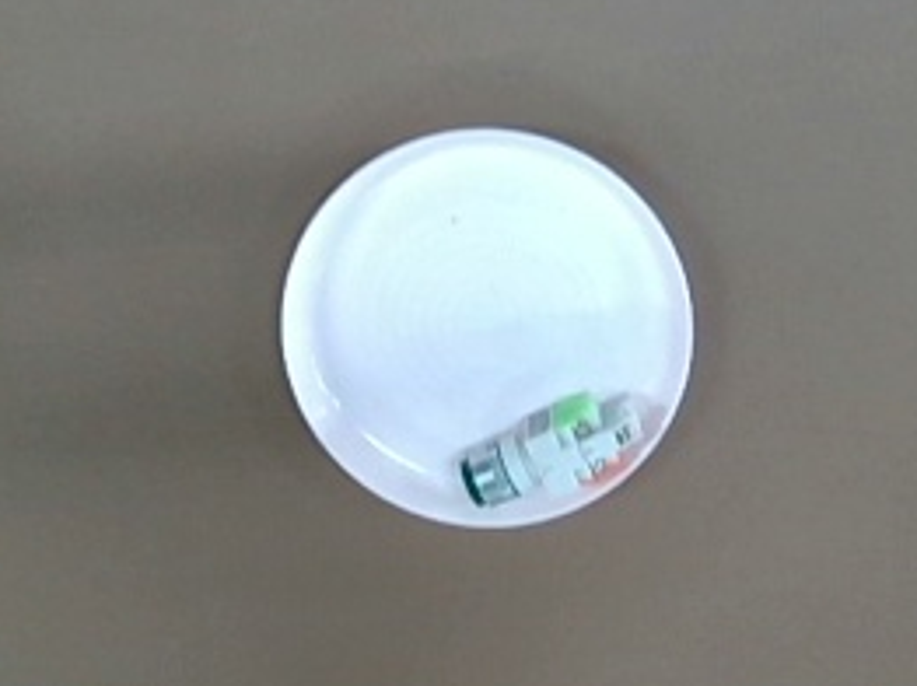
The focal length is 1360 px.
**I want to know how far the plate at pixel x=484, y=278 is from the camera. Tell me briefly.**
Somewhere near 617 mm.

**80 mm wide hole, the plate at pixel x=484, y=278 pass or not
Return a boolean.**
False

